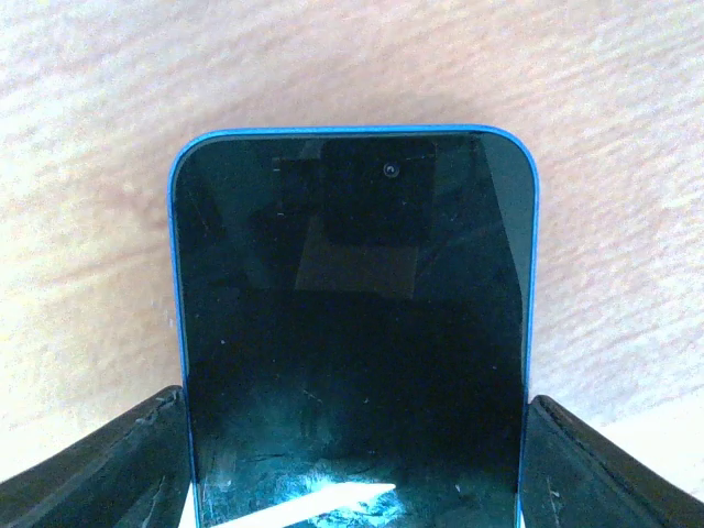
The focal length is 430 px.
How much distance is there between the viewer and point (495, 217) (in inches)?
3.28

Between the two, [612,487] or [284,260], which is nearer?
[612,487]

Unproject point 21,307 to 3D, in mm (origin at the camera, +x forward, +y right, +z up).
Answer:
(98, -76, -11)

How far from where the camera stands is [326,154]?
82 millimetres

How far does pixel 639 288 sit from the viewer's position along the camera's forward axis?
0.096 meters

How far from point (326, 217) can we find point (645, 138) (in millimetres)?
71

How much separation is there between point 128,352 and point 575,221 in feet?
0.347

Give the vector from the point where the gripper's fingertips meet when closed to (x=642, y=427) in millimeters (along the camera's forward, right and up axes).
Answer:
(4, 67, -6)

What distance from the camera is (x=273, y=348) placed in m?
0.087

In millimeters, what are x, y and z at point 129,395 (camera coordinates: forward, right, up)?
(101, -52, -32)

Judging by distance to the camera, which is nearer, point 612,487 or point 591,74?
point 612,487

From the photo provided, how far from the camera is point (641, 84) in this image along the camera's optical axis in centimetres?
9.0

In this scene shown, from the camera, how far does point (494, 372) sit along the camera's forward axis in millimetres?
88

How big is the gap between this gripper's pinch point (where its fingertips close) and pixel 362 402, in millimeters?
8

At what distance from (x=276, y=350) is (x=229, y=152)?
0.132 ft

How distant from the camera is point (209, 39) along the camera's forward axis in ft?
0.295

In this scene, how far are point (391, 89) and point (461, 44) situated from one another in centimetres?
1.7

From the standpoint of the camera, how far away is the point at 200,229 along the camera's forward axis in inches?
3.33

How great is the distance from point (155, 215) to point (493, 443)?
0.088m

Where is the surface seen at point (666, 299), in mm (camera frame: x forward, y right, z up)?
(96, 71, -9)

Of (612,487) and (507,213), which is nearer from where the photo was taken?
(612,487)

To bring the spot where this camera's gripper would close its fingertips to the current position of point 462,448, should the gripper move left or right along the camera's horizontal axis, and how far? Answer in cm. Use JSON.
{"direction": "right", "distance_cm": 2.2}

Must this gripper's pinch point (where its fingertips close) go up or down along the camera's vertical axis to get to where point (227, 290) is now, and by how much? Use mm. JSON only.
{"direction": "up", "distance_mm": 27}

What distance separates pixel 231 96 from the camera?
0.091 m
